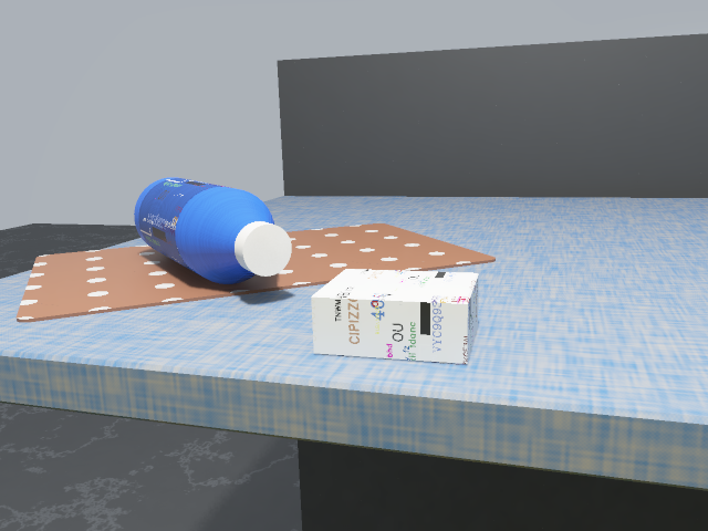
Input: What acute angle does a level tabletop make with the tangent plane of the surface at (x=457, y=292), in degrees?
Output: 0°
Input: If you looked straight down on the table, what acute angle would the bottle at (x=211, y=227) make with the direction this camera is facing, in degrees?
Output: 31°
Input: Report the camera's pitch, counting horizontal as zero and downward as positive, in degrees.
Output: 13°
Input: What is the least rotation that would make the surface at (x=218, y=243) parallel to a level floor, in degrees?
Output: 86°
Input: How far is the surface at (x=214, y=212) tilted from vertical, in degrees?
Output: 44°
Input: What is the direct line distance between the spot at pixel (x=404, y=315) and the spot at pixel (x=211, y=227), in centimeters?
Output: 16 cm
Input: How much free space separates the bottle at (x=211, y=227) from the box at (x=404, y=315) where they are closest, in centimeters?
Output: 5 cm
